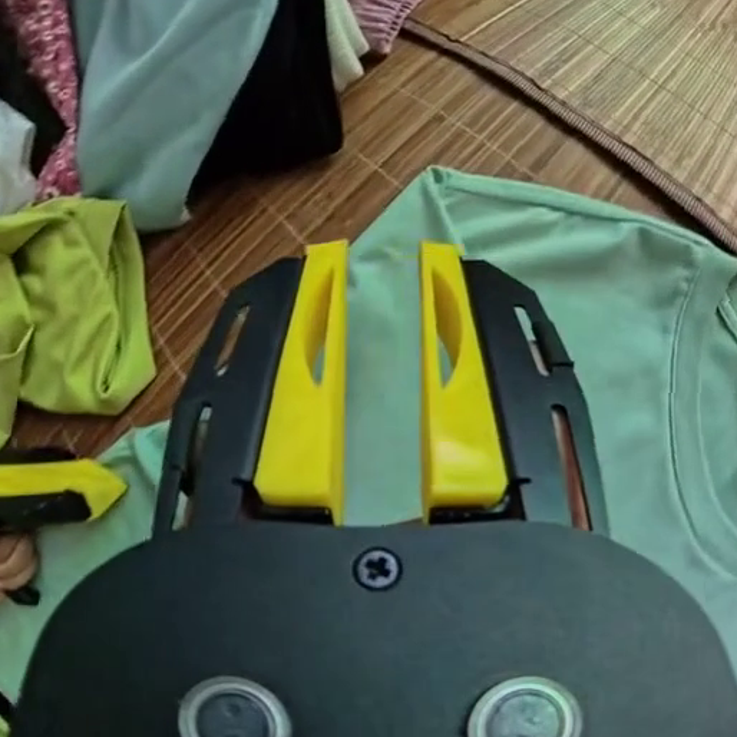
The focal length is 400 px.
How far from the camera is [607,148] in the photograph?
21.1 centimetres

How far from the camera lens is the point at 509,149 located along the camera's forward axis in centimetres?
22.9

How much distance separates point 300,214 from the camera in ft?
0.843

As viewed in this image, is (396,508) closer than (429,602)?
No

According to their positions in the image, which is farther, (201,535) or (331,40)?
(331,40)

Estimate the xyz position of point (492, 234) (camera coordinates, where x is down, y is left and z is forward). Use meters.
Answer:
(-0.081, -0.078, 0.231)

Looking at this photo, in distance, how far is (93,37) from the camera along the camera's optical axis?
18.5 cm

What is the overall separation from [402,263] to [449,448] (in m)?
0.183

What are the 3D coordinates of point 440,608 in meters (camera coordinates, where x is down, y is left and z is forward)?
(0.033, -0.009, 0.049)

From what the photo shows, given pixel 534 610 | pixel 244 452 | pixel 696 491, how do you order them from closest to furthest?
pixel 534 610 < pixel 244 452 < pixel 696 491

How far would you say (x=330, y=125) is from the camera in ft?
0.788

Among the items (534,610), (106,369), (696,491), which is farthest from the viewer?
(106,369)

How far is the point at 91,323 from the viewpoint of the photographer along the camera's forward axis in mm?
246

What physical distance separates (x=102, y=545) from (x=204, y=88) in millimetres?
314

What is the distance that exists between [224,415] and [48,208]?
0.944ft

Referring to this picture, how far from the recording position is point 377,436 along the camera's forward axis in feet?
0.751

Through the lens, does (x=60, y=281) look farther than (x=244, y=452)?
Yes

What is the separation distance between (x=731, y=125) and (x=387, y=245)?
28.8 centimetres

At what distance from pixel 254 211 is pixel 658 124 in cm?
30.4

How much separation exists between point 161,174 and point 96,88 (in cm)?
8.7

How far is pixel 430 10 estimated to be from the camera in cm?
25.3

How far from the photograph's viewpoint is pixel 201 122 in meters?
0.211

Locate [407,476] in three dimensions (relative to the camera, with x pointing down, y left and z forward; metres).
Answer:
(0.061, -0.021, 0.223)
